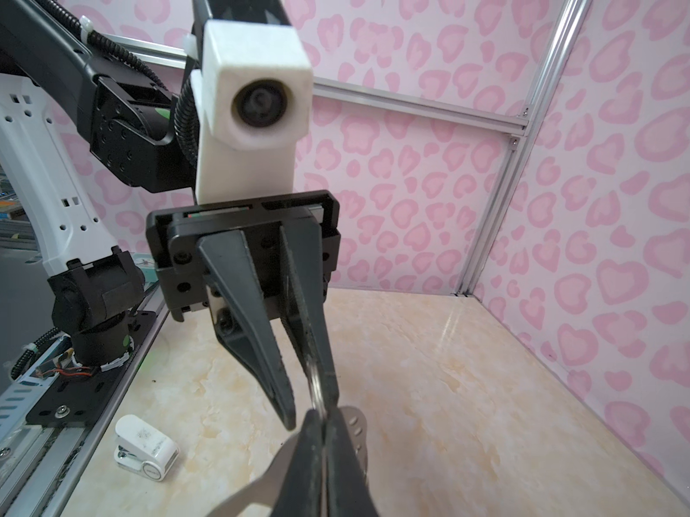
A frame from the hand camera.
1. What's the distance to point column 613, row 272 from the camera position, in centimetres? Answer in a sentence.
I'd estimate 53.2 cm.
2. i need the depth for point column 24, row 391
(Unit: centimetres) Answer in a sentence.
Its depth is about 32.4 cm.
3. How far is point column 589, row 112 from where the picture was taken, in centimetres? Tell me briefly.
59.2 cm, roughly.
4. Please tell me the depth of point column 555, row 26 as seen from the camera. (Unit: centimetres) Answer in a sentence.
The depth is 63.8 cm.
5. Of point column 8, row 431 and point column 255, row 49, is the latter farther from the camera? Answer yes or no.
no
